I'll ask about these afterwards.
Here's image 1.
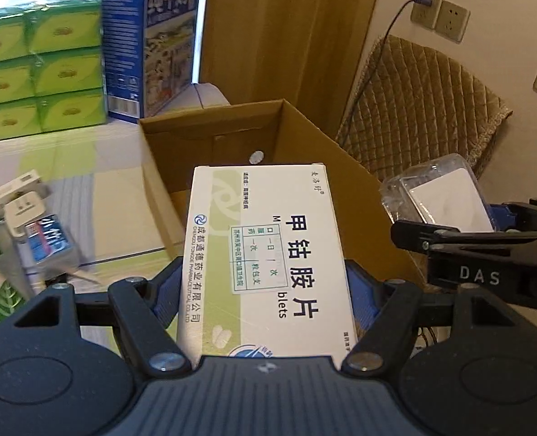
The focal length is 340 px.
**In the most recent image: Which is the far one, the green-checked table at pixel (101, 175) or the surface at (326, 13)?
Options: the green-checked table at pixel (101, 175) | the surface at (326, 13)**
the surface at (326, 13)

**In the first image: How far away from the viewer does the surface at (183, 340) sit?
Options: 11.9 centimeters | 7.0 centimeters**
11.9 centimeters

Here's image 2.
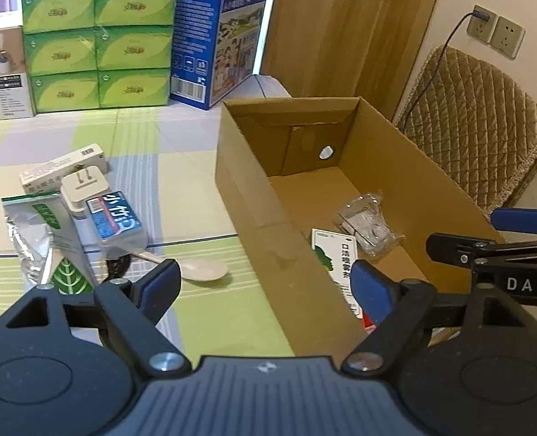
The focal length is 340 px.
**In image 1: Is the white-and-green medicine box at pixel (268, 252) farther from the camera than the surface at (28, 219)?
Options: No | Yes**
No

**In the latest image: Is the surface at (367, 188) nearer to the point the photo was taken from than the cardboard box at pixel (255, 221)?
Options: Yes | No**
No

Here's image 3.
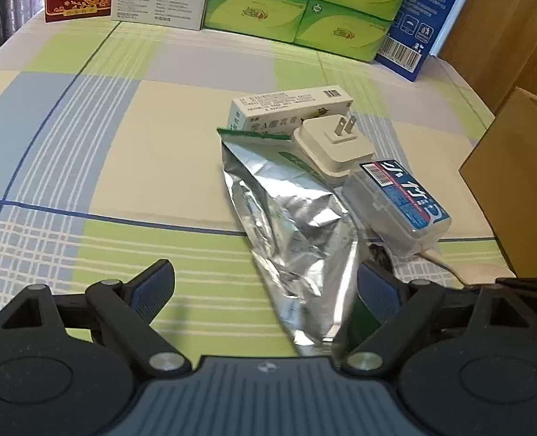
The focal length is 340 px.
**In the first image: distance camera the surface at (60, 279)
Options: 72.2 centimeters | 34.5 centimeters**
34.5 centimeters

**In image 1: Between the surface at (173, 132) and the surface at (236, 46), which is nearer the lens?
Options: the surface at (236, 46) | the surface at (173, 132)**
the surface at (173, 132)

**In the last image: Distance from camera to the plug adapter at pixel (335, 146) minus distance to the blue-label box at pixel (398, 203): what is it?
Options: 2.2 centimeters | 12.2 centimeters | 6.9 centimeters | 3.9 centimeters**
3.9 centimeters

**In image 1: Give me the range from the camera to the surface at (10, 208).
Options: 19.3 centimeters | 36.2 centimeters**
36.2 centimeters

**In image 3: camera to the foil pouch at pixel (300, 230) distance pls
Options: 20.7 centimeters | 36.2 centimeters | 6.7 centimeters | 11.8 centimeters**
20.7 centimeters

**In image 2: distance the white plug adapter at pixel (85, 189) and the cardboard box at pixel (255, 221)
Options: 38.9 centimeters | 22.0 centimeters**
22.0 centimeters

